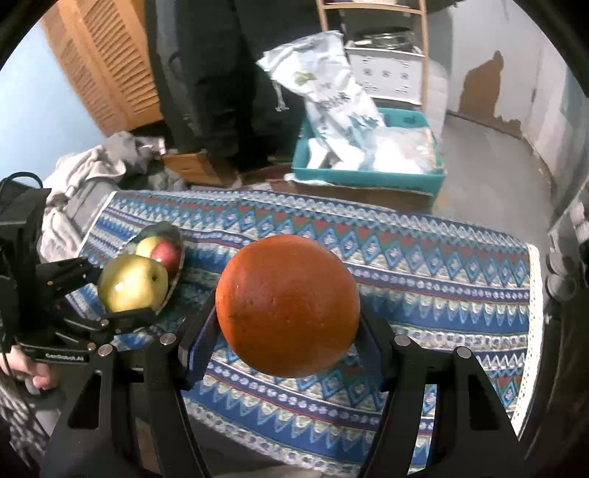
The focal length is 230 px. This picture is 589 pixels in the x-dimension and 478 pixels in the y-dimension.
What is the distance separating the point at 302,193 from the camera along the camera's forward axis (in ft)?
1.768

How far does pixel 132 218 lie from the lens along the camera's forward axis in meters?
0.530

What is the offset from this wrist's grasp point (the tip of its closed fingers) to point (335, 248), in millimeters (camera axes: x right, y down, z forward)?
(79, -20, 222)

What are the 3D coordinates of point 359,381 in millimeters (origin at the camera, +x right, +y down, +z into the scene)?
(98, 189, 244)

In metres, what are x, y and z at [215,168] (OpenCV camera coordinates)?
(-0.297, -0.300, 0.918)

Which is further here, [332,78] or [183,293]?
[332,78]

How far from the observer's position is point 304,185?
1.680 ft

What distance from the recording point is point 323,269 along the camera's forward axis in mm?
81

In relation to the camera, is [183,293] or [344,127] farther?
[344,127]

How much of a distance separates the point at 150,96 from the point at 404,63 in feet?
2.857

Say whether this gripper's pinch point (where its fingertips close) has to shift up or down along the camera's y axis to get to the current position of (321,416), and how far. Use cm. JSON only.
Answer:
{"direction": "down", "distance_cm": 19.1}

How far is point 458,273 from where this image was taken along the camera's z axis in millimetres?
275

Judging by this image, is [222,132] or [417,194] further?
[222,132]

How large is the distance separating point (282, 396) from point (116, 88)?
3.816ft

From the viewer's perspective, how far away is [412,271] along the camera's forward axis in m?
0.303

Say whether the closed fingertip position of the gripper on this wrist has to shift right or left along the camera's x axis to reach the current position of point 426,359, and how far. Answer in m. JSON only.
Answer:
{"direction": "right", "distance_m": 0.050}

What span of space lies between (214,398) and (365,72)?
80.1cm

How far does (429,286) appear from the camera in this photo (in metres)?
0.285

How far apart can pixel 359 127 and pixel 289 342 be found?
1.718ft

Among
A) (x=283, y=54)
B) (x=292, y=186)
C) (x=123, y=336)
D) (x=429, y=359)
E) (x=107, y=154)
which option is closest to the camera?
(x=429, y=359)

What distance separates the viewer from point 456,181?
78.1cm

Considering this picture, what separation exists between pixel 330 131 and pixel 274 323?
515 millimetres

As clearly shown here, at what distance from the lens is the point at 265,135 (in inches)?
25.58

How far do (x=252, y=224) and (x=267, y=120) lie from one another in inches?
14.58

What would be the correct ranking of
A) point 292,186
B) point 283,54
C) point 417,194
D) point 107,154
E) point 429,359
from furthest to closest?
point 107,154
point 292,186
point 417,194
point 283,54
point 429,359

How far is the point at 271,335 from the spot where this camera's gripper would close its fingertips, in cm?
5.4

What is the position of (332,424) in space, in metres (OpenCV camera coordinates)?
(0.060, 0.235, 0.209)
